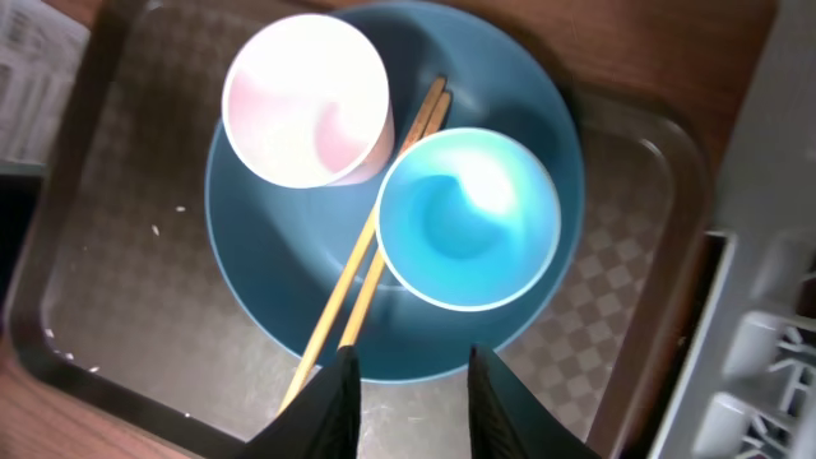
Question: Should an alarm that triggers when the pinkish-white cup at (304,97) is right of the gripper in the camera view stay silent?
Answer: Yes.

Question: If the camera panned left, would the brown serving tray at (134,333)'s distance from the centre of the view grow?
Answer: No.

Question: A scanner reads this picture one horizontal line at a time, beginning with the top line. Which of the pinkish-white cup at (304,97) or the light blue cup at (468,218) does it reach first?
Answer: The pinkish-white cup.

Question: If the image were flipped so that up becomes down, which side of the light blue cup at (468,218) would the pinkish-white cup at (304,97) be on, right or left?
Answer: Left.

Question: In image coordinates where y increases downward, which object has the smaller y value: the light blue cup at (468,218) or the pinkish-white cup at (304,97)?
Answer: The pinkish-white cup.

